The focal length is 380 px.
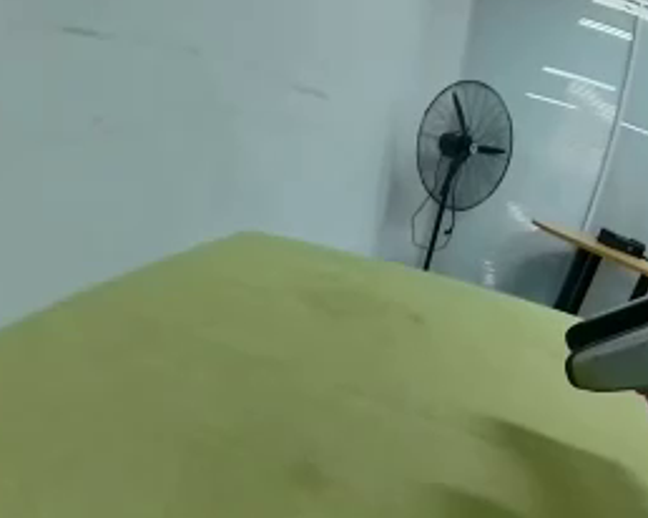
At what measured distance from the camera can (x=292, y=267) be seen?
51.0cm

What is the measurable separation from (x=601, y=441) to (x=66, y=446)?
0.403 meters

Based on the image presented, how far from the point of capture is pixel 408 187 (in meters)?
2.666

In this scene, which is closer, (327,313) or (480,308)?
(327,313)

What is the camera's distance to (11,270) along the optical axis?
1.364ft

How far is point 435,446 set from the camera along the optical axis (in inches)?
8.94

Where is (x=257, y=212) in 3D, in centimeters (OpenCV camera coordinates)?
(-17.6, -12.8, 103.7)

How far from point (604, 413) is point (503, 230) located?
2564mm

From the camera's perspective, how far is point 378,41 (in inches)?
66.33

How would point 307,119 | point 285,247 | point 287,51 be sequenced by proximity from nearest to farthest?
point 285,247
point 287,51
point 307,119

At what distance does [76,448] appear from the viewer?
171mm

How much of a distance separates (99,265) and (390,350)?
1.591ft

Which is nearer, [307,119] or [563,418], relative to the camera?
[563,418]

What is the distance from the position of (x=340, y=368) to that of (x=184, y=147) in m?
0.590

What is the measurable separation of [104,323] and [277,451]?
0.695 feet

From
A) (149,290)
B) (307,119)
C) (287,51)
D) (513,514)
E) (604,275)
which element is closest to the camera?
(513,514)

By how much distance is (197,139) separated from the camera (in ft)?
2.453

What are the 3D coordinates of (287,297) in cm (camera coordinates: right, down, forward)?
(-4.0, 4.2, 41.6)

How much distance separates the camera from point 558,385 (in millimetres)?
332

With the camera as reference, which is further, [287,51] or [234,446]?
[287,51]

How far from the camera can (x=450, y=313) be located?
1.479 ft

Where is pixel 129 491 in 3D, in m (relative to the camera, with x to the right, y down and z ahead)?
(-0.101, 0.114, 0.153)

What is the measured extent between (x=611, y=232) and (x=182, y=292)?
2296 mm
